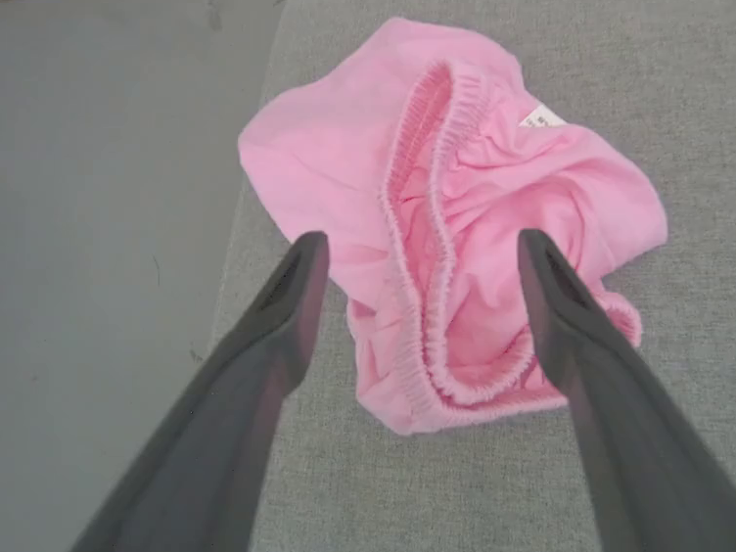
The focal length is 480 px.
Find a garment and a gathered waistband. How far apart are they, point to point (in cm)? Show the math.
Garment: pixel (328, 161), depth ≈ 20.4 cm
Gathered waistband: pixel (410, 172), depth ≈ 17.7 cm
Gap across the image ≈ 3.6 cm
Depth gap = 20.4 − 17.7 = 2.7 cm
Distance = √(gap across the image² + depth gap²) = √(3.6² + 2.7²) = 4.5 cm
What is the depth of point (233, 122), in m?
0.784
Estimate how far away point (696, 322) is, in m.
0.186
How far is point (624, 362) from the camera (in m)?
0.071
